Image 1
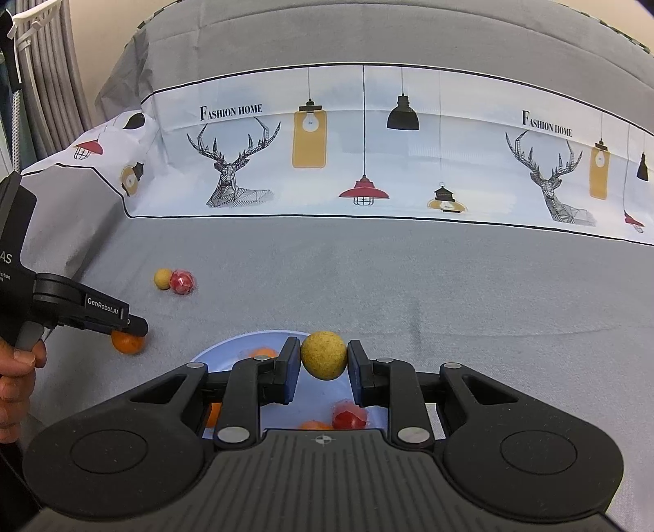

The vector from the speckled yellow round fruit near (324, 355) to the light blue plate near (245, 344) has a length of 16.3 centimetres.
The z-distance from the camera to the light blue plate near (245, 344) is 27.3 centimetres.
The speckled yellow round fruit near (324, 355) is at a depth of 13.1 centimetres.
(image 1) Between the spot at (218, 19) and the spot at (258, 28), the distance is 9.3 centimetres.
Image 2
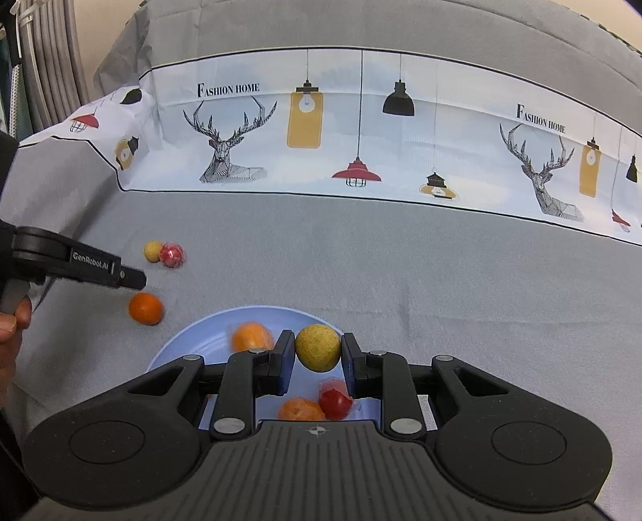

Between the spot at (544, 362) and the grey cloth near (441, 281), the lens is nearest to the spot at (544, 362).
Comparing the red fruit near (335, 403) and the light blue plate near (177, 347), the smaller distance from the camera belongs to the red fruit.
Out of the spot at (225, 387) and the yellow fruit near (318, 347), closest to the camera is the spot at (225, 387).
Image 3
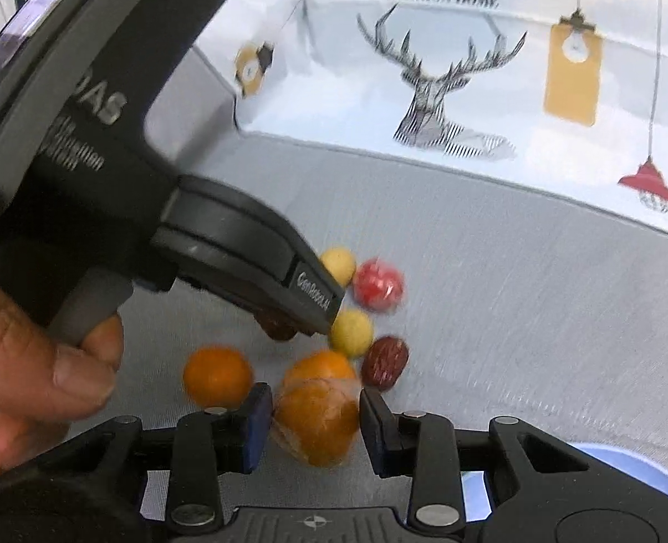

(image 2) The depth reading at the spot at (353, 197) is 44.1 centimetres.
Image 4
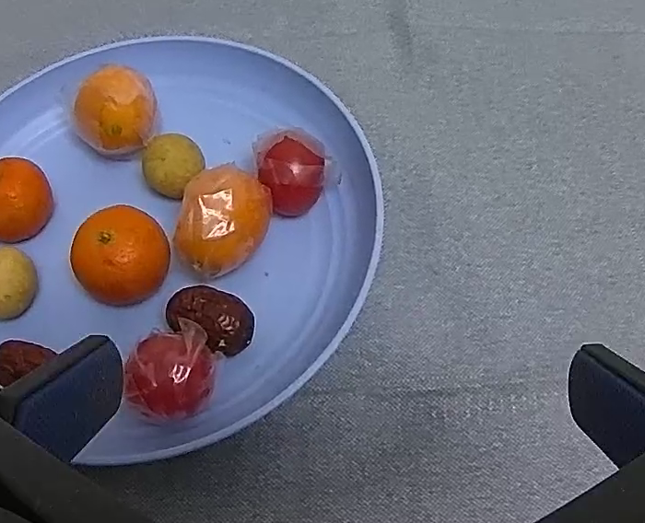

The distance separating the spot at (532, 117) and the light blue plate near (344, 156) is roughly 9.5 centimetres.
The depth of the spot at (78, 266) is 24.7 centimetres.
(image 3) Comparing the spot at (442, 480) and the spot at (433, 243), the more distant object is the spot at (433, 243).
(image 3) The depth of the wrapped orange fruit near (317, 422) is 13.2 centimetres.
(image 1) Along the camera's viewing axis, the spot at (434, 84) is 43.7 centimetres out.
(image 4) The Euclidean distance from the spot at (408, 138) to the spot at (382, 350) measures 10.1 centimetres.
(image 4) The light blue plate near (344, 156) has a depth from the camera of 27.3 centimetres.
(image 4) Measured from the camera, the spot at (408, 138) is 29.8 centimetres away.
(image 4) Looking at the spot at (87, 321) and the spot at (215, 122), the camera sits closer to the spot at (87, 321).
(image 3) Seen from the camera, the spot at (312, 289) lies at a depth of 13.2 centimetres.
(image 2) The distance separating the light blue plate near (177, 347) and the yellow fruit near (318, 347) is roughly 17.3 centimetres.
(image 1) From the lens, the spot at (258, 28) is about 41.9 centimetres away.
